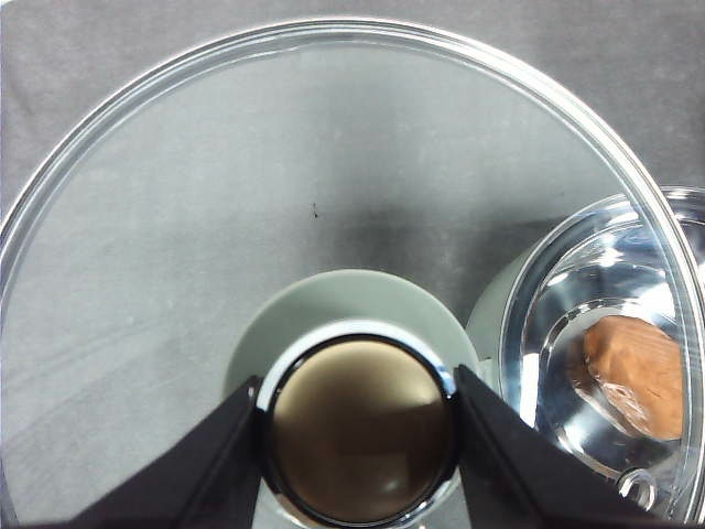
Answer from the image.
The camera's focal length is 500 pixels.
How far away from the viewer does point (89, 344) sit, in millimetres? around 446 millimetres
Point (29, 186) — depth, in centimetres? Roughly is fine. around 15 centimetres
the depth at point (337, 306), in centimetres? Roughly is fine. around 12 centimetres
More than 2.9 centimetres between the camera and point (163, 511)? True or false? true
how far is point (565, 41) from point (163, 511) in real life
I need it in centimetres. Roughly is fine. around 59 centimetres
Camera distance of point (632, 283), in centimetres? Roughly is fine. around 37 centimetres
